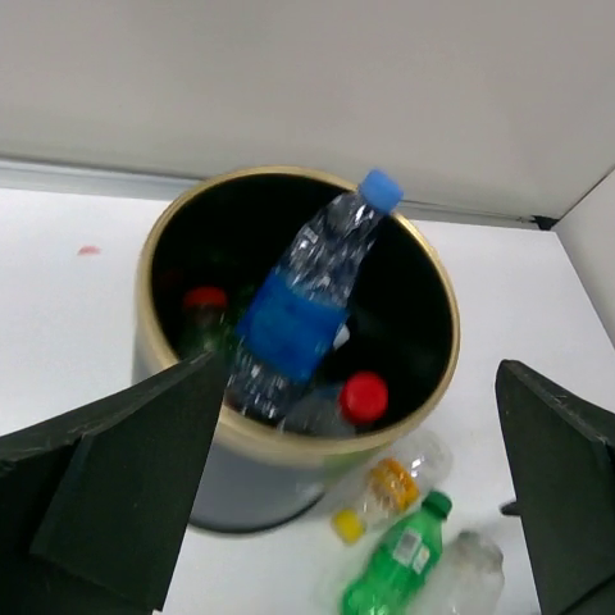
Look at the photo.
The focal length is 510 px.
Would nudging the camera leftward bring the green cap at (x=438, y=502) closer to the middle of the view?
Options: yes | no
no
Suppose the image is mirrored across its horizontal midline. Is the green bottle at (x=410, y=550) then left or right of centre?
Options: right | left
right
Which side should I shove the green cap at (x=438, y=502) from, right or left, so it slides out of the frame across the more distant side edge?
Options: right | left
right
